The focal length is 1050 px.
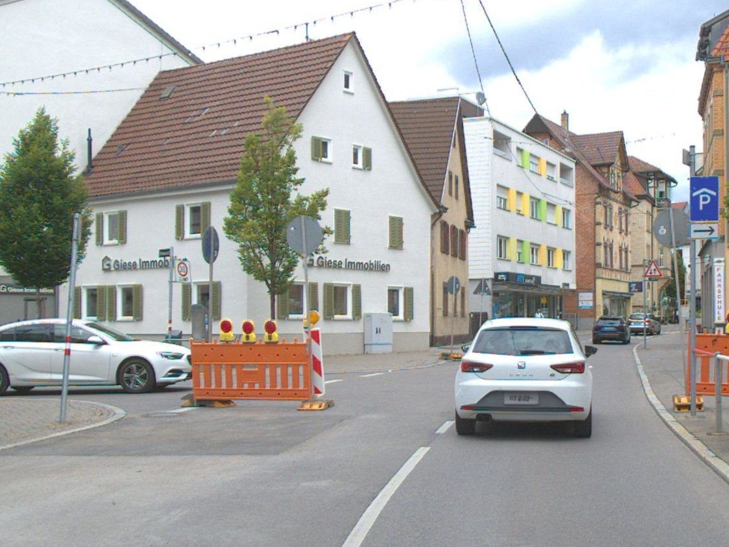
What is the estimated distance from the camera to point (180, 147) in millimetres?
38696

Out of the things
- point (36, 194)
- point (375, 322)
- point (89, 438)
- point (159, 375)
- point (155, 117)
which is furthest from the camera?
point (155, 117)

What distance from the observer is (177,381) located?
2131cm

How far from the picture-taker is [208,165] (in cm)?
3661

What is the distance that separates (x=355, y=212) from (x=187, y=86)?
9.32 metres

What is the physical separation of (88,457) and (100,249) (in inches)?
1107

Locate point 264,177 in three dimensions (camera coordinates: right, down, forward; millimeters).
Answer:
(-2891, -2653, 31132)

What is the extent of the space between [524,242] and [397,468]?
6023 centimetres

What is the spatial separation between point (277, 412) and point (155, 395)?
4.44 metres

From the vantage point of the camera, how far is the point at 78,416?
54.7ft

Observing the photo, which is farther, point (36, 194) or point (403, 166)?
point (403, 166)

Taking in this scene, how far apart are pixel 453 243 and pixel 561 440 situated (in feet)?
123

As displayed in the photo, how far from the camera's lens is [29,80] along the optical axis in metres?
40.0

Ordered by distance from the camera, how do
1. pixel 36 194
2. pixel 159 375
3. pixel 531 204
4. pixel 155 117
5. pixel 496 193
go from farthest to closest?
pixel 531 204, pixel 496 193, pixel 155 117, pixel 36 194, pixel 159 375

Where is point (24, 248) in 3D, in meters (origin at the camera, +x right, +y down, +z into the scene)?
(-9.42, -0.63, 30.50)

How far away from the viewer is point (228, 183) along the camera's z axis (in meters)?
34.0

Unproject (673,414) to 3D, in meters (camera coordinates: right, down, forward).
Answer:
(4.55, 1.97, 15.14)

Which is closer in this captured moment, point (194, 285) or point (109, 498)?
point (109, 498)

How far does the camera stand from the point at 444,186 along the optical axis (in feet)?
155

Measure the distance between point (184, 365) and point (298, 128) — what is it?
11472mm

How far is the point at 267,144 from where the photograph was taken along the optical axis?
106 feet

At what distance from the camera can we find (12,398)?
20.3m

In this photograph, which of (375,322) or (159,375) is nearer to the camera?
(159,375)
